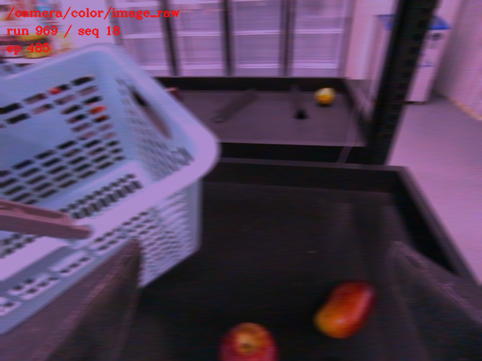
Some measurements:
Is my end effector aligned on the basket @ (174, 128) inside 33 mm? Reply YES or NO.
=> NO.
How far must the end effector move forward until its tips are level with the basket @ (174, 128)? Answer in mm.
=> 208 mm.
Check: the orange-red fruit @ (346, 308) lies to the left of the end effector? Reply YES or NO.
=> NO.
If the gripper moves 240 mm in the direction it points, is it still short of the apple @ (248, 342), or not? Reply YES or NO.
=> NO.
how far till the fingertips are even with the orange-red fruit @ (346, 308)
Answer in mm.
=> 222 mm.
